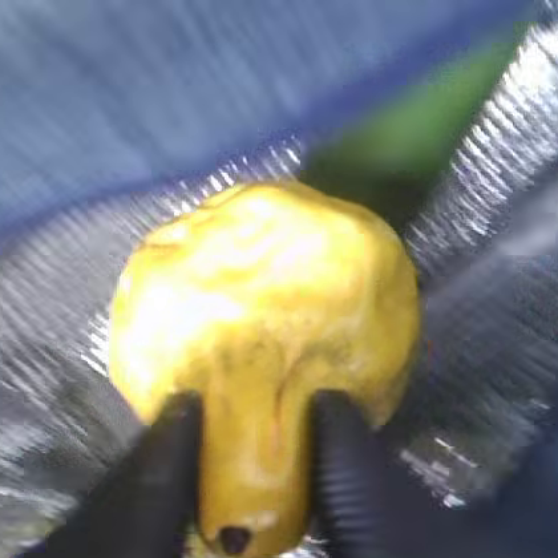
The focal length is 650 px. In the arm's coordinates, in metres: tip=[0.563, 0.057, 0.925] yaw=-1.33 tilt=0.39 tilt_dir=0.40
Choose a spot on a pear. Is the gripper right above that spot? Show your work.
Pear: pixel (265, 320)
Where the gripper would land: (254, 431)
Error right in the image ≈ 0.002 m
Error up in the image ≈ 0.021 m
Image right, in the arm's axes = (cos(yaw), sin(yaw)) = (cos(-1.33), sin(-1.33)) = (0.238, -0.971)
Image up, in the arm's axes = (-sin(yaw), cos(yaw)) = (0.971, 0.238)
Move = error right × image right + error up × image up = 0.002 × (0.238, -0.971) + 0.021 × (0.971, 0.238) = (0.021, 0.003) m
New position = tip + move = (0.563, 0.057) + (0.021, 0.003) = (0.584, 0.060) m
Distance to move = √(0.021² + 0.003²) = 0.021 m
Lined up (within 0.02 m)? 0.021 ≥ 0.02, so no
